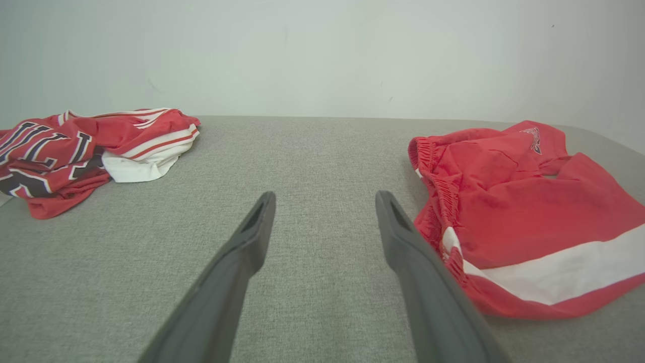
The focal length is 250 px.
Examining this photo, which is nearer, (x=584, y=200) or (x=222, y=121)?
(x=584, y=200)

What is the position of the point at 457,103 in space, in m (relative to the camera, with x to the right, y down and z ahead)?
(0.379, -0.254, 0.673)

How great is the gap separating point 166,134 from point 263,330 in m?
0.267

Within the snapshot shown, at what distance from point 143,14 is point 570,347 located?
844mm

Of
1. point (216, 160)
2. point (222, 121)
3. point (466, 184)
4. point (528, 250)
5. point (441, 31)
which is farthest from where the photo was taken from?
point (441, 31)

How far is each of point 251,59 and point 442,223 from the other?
579mm

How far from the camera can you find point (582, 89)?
2.193 ft

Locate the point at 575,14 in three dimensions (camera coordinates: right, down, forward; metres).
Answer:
(0.640, -0.454, 0.559)

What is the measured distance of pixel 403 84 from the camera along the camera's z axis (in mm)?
637

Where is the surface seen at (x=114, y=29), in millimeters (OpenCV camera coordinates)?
(-472, -372, 519)

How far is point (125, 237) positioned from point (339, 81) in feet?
1.866

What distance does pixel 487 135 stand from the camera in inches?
12.81

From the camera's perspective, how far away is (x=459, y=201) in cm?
23.2

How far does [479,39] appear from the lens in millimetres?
585

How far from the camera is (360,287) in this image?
19.1 cm

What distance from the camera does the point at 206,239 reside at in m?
0.217

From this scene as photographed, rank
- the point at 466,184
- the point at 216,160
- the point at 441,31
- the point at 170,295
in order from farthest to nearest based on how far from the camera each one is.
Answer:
the point at 441,31 > the point at 216,160 > the point at 466,184 > the point at 170,295

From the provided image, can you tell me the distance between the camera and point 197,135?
349 mm

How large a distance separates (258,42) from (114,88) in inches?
15.14

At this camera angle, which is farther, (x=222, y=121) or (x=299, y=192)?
(x=222, y=121)

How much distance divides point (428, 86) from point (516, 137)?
39.0 centimetres

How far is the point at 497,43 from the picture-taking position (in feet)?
1.942

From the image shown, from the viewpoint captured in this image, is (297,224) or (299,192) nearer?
(297,224)
